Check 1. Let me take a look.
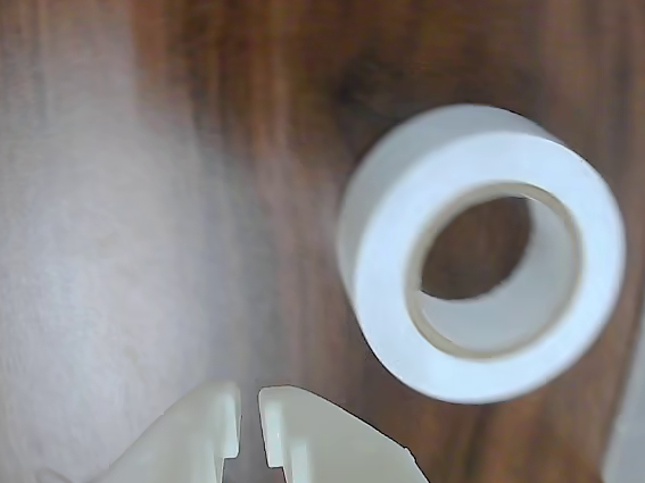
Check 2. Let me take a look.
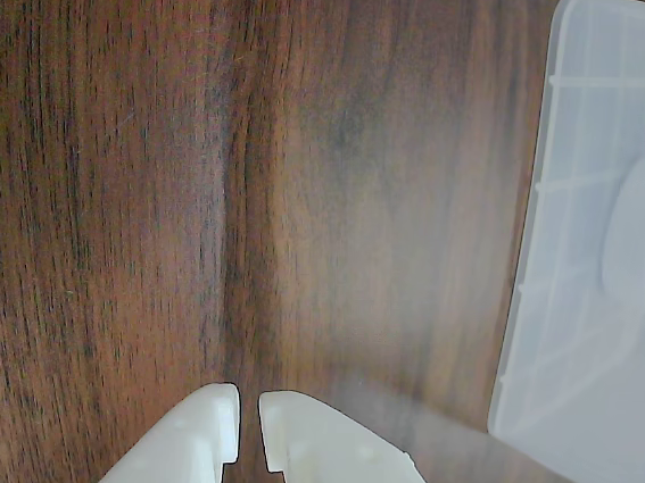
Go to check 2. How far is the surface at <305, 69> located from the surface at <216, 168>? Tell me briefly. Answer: Looks like 5.9 cm.
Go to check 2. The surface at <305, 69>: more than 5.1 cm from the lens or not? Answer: Yes.
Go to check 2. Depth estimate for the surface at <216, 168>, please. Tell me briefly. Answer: It's roughly 11.9 cm from the lens.
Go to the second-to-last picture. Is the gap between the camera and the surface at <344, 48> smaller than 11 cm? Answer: No.
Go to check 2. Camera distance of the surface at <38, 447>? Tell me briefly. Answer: Somewhere near 11.0 cm.
